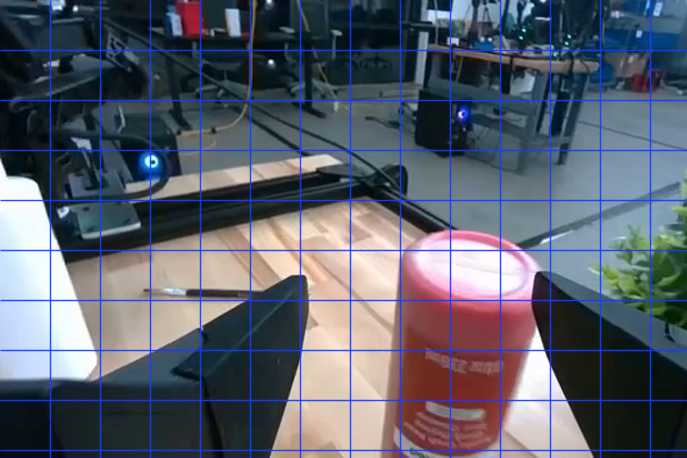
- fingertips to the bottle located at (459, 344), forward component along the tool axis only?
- 0.007 metres ahead.
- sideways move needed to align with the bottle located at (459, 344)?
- Just about 0.010 metres right.
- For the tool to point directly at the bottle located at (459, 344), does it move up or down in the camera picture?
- I'd say down.
